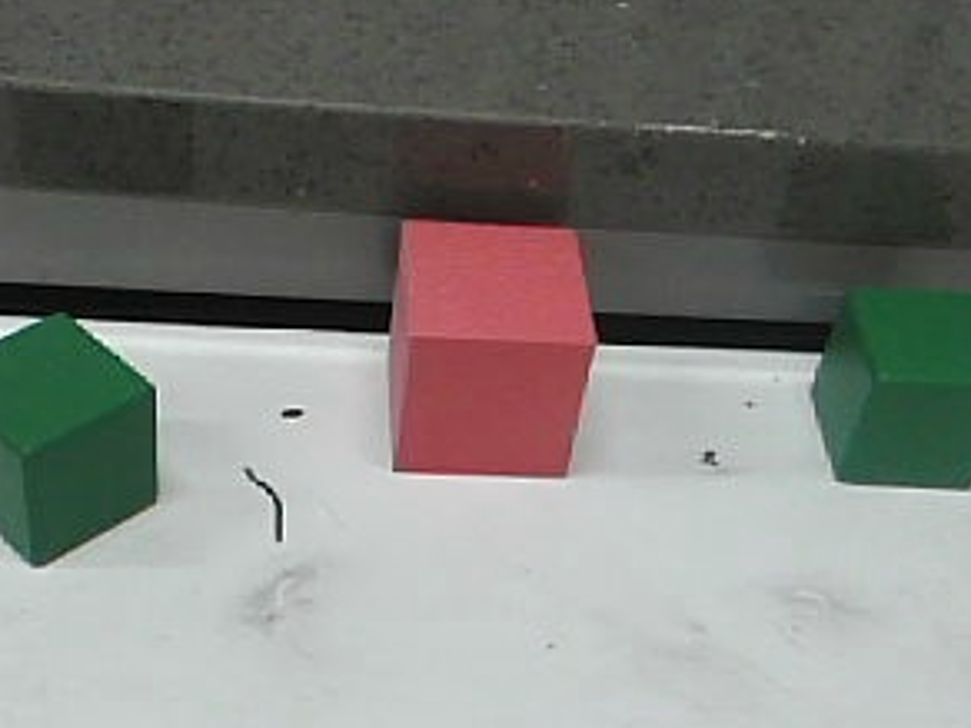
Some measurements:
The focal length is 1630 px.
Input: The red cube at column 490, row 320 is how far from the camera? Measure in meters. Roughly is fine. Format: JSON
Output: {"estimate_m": 0.51}
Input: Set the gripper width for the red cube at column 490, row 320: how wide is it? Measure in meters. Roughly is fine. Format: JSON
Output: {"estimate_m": 0.06}
